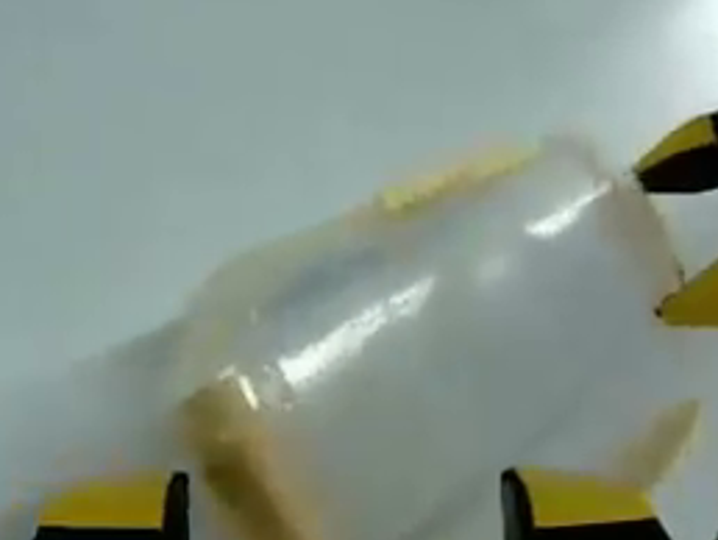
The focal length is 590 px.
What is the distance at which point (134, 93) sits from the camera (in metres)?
0.207

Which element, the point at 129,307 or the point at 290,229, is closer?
the point at 129,307

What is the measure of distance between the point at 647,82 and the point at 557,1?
0.331 feet

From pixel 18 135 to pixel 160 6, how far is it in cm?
8.8

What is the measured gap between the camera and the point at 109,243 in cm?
18.5

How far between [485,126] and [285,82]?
11.2 cm

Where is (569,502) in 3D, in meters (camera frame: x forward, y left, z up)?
(0.096, -0.037, -0.042)

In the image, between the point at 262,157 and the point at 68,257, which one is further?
the point at 262,157

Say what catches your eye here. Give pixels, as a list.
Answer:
- clear plastic food container [416, 352]

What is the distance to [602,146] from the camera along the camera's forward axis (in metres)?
0.346

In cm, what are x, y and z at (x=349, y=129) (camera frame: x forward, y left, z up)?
(25.1, 0.4, 6.1)

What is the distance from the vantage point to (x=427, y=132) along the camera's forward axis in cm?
27.4

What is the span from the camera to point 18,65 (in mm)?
186

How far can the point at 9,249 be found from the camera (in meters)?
0.167

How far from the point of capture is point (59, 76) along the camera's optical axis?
0.193 meters

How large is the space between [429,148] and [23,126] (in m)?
0.177

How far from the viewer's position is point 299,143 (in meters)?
0.236

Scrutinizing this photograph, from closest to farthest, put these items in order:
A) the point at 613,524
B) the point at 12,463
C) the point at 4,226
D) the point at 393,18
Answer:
the point at 613,524 < the point at 12,463 < the point at 4,226 < the point at 393,18
